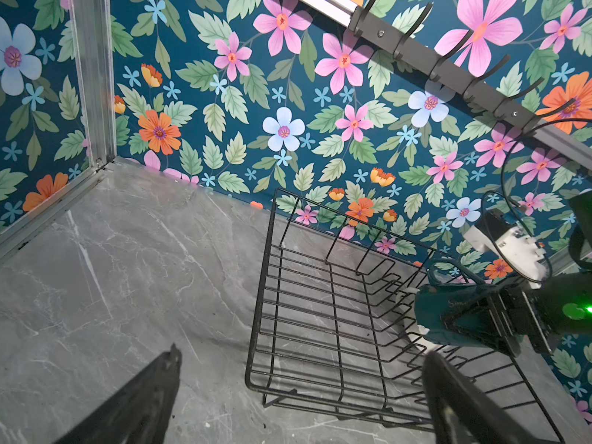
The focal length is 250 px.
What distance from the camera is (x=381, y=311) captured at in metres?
0.523

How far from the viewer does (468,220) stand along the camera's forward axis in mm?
650

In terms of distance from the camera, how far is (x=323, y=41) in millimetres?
439

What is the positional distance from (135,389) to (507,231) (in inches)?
14.58

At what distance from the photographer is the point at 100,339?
1.017ft

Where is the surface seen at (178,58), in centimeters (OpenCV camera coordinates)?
(-21.5, -28.1, 46.3)

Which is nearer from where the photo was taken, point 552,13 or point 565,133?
point 552,13

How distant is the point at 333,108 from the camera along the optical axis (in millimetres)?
503

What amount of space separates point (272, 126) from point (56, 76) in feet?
1.187

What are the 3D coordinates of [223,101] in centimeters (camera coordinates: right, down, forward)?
(-14.5, -22.6, 50.2)

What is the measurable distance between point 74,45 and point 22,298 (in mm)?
387

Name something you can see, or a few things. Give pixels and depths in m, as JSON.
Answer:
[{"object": "dark-green mug", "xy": [449, 307], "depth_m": 0.332}]

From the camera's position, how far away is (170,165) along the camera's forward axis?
23.00 inches

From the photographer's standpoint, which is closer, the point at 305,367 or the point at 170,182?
the point at 305,367

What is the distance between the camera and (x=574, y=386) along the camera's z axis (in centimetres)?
60.7

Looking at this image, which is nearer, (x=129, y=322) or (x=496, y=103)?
(x=129, y=322)

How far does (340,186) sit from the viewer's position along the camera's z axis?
23.85 inches

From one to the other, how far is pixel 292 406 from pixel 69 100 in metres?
0.606
